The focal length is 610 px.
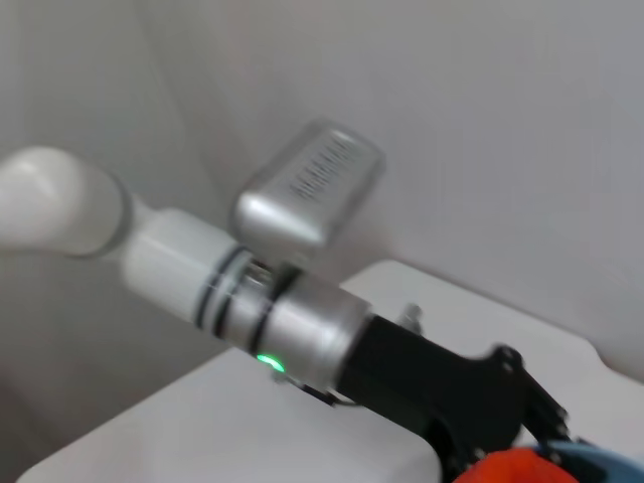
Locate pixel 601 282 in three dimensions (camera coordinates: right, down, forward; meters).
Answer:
(0.260, 0.038, 0.586)

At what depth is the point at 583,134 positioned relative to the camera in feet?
1.686

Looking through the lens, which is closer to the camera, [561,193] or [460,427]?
[460,427]

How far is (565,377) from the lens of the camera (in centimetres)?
60.3

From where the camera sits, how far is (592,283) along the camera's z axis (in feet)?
1.964

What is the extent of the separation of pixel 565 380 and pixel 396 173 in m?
0.321

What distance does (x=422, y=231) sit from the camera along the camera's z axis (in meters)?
0.807

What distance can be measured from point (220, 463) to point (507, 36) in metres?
0.488

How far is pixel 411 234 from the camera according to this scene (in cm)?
83.7

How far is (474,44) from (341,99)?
0.861 ft

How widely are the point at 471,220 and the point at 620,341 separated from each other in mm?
200

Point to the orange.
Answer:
(518, 468)

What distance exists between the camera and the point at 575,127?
0.517 metres

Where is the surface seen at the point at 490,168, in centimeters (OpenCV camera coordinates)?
(16.7, -7.7, 63.2)

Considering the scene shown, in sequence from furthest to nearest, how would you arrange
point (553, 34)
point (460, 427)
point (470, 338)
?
1. point (470, 338)
2. point (553, 34)
3. point (460, 427)

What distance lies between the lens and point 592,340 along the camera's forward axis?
63.6 centimetres

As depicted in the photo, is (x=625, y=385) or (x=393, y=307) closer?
(x=625, y=385)

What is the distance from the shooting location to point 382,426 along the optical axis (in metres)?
0.596
